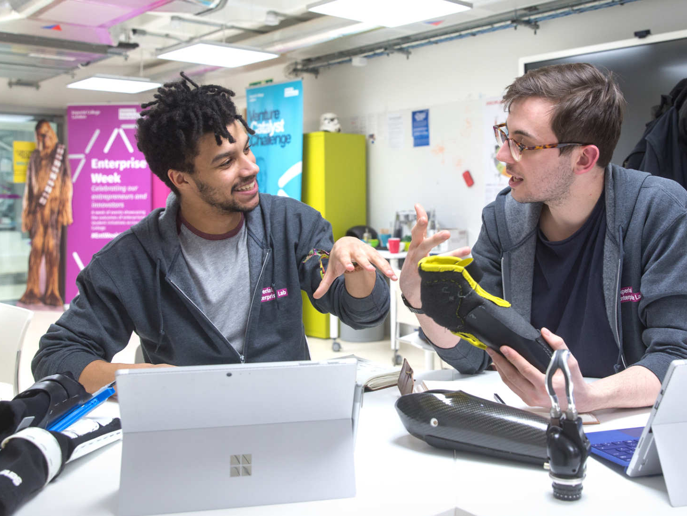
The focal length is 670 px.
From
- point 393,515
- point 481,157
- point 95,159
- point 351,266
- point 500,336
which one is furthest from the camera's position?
point 95,159

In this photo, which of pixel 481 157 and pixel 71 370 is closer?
pixel 71 370

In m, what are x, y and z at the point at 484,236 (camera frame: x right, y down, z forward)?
(0.39, -0.06, 1.80)

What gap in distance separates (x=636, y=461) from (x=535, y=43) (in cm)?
459

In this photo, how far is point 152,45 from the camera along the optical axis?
738 cm

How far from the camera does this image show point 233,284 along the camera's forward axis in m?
1.85

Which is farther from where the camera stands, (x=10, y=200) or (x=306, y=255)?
(x=10, y=200)

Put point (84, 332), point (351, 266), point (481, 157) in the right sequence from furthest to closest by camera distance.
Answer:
point (481, 157)
point (84, 332)
point (351, 266)

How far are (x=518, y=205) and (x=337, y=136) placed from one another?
4.62 m

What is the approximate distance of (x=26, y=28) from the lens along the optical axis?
22.0 ft

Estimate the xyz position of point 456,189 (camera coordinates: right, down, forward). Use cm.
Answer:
(96, -58, 564)

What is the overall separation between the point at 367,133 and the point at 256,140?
3.57 ft

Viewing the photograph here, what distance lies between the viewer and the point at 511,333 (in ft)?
3.85

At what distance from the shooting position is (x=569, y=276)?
65.2 inches

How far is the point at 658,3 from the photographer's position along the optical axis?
422cm

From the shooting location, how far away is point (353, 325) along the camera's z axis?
5.97ft

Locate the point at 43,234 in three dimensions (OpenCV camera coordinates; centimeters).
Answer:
(-336, -26, 770)

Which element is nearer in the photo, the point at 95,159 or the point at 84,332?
the point at 84,332

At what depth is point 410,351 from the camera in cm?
549

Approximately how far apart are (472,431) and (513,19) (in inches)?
177

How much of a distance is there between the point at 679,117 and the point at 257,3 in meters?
4.35

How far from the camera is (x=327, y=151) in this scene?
20.2 feet

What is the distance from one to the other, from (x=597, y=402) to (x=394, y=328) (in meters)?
3.22
